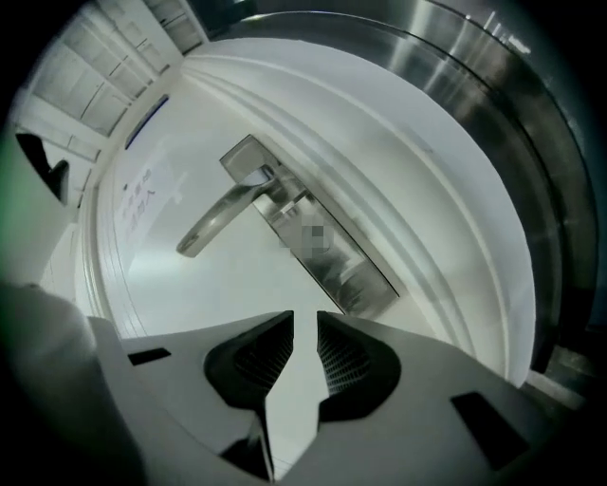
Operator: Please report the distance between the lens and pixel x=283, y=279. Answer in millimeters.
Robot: Its depth is about 181 millimeters.
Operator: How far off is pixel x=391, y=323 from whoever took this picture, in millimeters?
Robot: Maybe 160 millimeters.
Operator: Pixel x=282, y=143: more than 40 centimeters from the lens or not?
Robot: no
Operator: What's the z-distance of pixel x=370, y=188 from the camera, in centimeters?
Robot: That's 14.2 centimeters.
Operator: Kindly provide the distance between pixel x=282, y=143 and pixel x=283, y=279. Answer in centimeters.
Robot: The distance is about 18.9 centimeters.
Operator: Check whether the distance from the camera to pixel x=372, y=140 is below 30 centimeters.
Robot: yes
